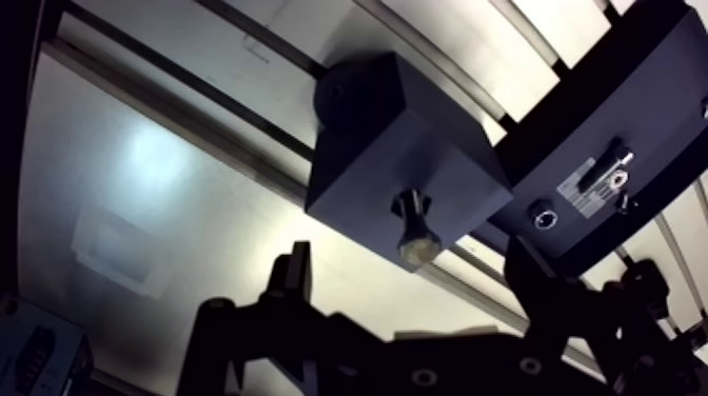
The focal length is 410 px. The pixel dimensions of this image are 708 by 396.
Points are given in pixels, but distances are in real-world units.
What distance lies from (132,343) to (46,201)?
0.23 meters

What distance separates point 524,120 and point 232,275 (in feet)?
0.83

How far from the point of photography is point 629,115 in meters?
0.21

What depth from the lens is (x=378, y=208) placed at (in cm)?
19.4

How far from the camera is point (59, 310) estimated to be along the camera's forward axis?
397 mm

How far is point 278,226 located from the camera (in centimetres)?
28.6

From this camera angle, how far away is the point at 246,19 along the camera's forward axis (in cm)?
20.8

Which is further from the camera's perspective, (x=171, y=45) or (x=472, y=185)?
(x=171, y=45)

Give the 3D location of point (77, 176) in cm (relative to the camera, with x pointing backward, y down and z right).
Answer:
(-26.1, -2.0, -19.8)

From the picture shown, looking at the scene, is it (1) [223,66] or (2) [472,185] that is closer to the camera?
(2) [472,185]

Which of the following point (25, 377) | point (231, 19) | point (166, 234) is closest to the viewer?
point (231, 19)

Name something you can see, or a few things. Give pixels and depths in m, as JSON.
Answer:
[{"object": "dark blue block", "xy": [406, 158], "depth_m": 0.175}]

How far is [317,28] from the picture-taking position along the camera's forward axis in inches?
8.05

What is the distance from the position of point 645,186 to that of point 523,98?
0.461 ft

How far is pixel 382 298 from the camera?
33.8 cm

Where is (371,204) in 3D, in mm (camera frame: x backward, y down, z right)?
(-192, 1, 16)

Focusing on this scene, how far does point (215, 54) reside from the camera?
21.5 centimetres

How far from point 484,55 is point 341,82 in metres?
0.08
